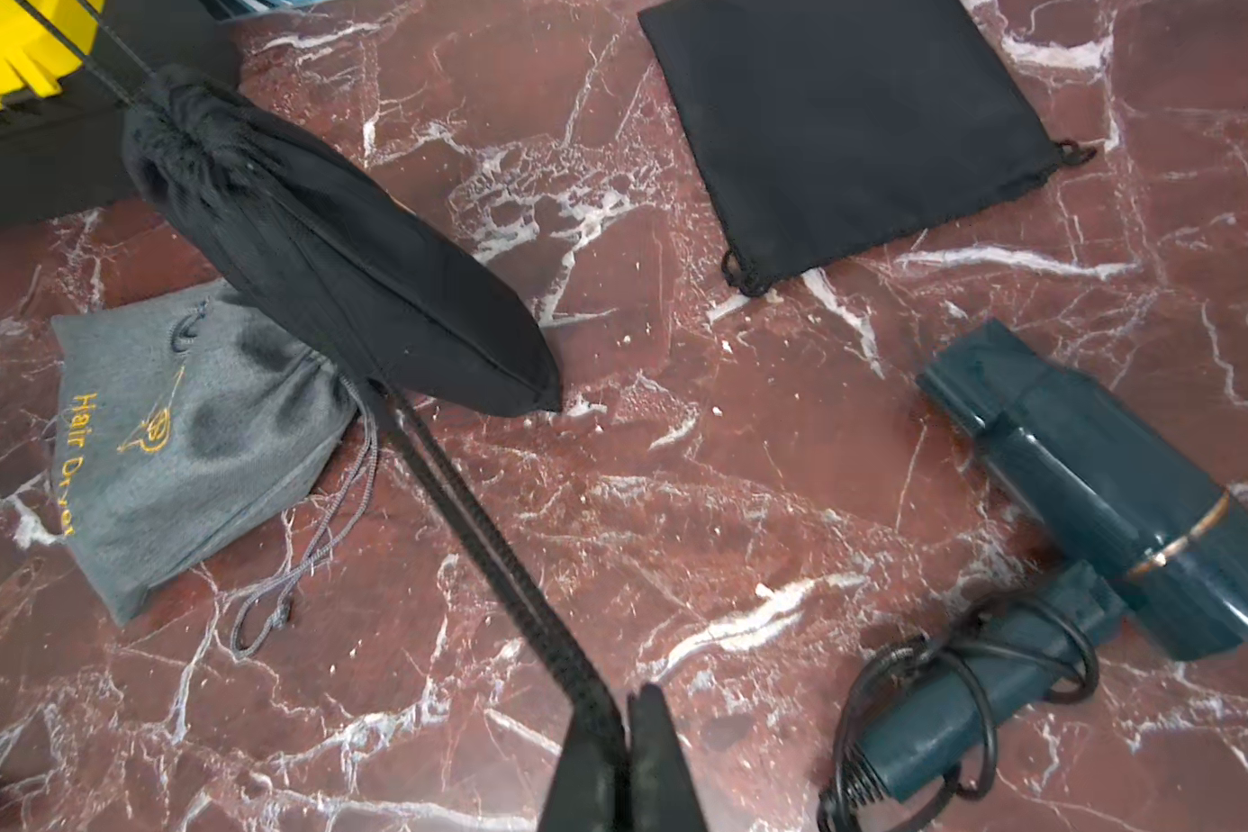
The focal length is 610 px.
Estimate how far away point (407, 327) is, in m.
0.277
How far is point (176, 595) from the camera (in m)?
0.411
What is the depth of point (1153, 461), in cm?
26.7
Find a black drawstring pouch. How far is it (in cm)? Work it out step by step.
Pixel: (857, 118)
Edges: (694, 153), (985, 40)
Span in pixels = sqrt((985 - 694)^2 + (153 - 40)^2) = 312 px
Real span ≈ 20.5 cm
Depth = focal length * real span / span in pixels = 610 * 20.5 / 312 = 40.1 cm
